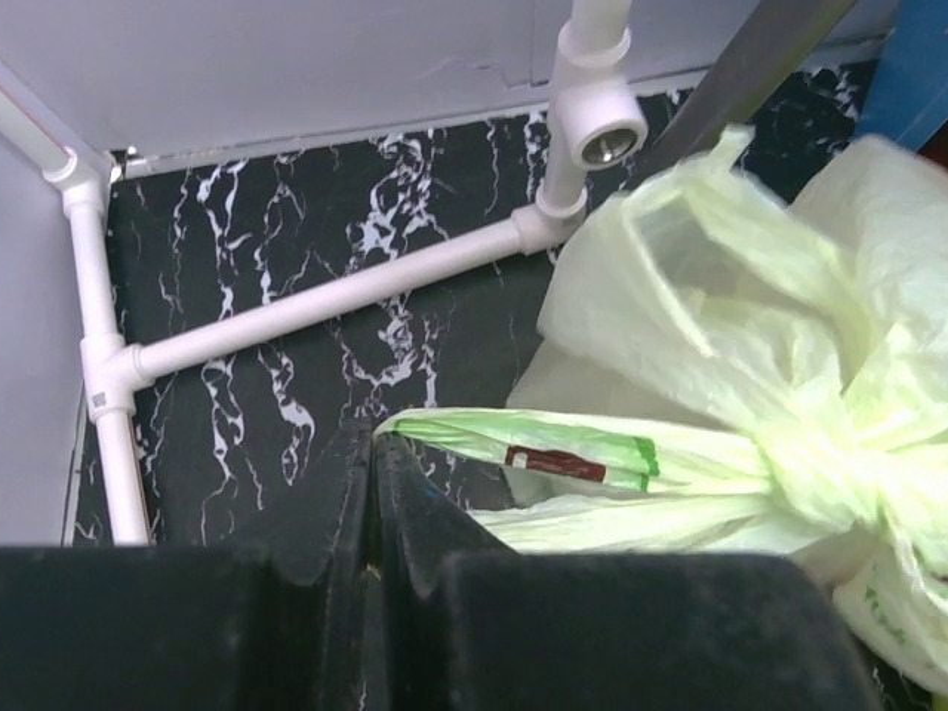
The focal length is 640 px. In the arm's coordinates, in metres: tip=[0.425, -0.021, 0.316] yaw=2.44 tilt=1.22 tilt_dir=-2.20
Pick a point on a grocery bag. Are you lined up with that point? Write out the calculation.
Grocery bag: pixel (765, 408)
Going straight down, the gripper lands at: (464, 532)
Error right in the image: about 0.094 m
Error up in the image: about 0.008 m
Image right, in the arm's axes = (cos(yaw), sin(yaw)) = (cos(2.44), sin(2.44)) = (-0.764, 0.645)
Image up, in the arm's axes = (-sin(yaw), cos(yaw)) = (-0.645, -0.764)
Move = error right * image right + error up * image up = 0.094 * (-0.764, 0.645) + 0.008 * (-0.645, -0.764) = (-0.077, 0.055) m
Goal = tip + move = (0.425, -0.021) + (-0.077, 0.055) = (0.348, 0.034) m
Length of the move = sqrt((-0.077)^2 + 0.055^2) = 0.095 m
Lined up (within 0.02 m)? 0.095 >= 0.02, so no
